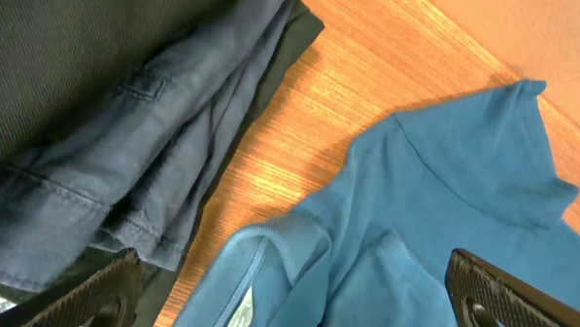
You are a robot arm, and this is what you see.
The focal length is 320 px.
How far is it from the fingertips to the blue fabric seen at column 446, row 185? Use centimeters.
27 cm.

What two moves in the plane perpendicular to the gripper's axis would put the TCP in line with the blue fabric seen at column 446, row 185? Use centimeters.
Right by 15 cm, down by 10 cm.

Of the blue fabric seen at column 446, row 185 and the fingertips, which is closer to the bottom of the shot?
The fingertips.

